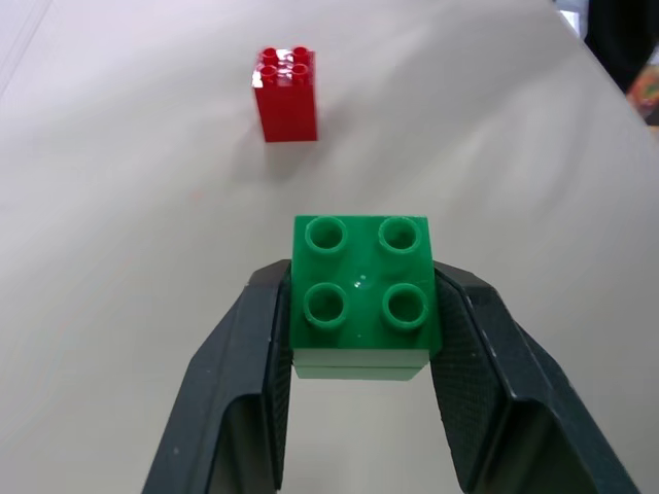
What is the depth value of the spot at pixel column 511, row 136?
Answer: Close to 0.230 m.
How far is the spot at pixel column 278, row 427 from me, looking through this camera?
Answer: 0.064 m from the camera.
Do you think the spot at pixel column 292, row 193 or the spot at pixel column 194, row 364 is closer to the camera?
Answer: It looks like the spot at pixel column 194, row 364 is nearer.
